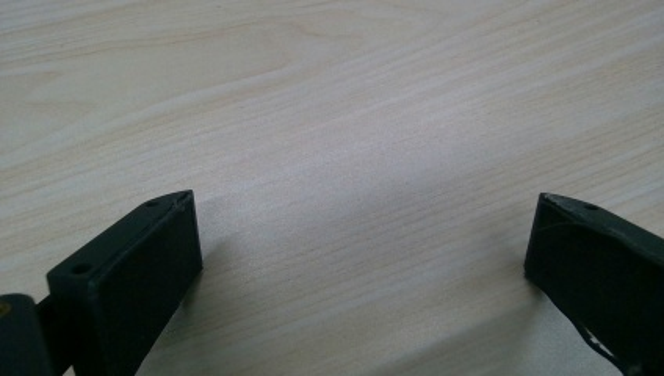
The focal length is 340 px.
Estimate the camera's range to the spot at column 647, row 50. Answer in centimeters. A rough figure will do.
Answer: Approx. 14 cm.
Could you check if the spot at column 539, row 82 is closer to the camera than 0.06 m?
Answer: No.
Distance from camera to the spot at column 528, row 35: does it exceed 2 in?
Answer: Yes.
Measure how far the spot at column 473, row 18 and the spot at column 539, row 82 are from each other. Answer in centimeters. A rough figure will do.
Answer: Approx. 4 cm.
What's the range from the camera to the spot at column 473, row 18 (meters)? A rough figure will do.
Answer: Approx. 0.15 m.
